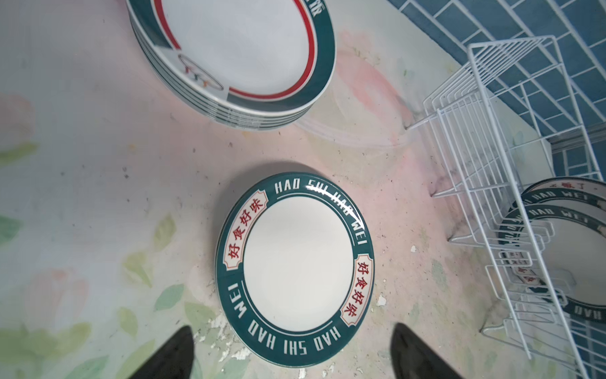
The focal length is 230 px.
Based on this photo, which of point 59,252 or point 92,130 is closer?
point 59,252

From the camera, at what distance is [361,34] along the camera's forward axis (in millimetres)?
382

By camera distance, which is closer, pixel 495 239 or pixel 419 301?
pixel 419 301

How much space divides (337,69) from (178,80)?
23.1 centimetres

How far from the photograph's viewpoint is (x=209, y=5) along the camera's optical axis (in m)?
0.229

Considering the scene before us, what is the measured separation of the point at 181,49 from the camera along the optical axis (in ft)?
0.643

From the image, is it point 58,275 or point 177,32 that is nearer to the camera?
point 58,275

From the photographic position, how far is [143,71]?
216 mm

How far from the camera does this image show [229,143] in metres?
0.241

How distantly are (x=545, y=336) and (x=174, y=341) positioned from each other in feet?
2.287

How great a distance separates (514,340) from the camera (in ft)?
1.390

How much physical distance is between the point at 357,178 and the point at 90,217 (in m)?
0.288

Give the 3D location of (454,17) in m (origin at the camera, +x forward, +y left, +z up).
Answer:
(0.478, -0.291, 0.309)

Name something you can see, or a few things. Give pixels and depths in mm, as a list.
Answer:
- small plate (296, 262): 251 mm

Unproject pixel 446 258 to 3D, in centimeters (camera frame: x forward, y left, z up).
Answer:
(37.5, -23.2, -10.6)

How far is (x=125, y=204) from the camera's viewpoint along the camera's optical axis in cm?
18.7

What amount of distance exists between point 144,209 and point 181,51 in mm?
132

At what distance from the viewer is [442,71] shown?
18.82 inches
